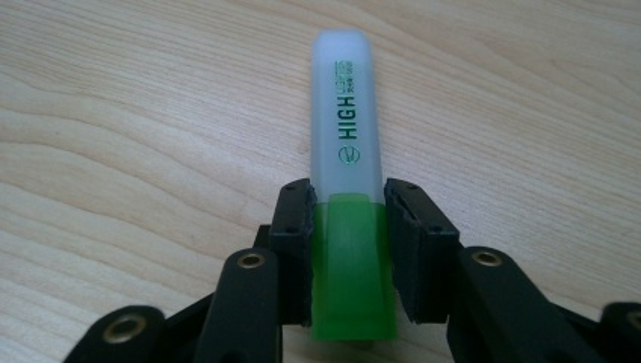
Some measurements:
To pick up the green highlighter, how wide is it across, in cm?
I'd estimate 1.9 cm.
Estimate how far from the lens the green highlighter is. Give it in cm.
Roughly 7.8 cm.
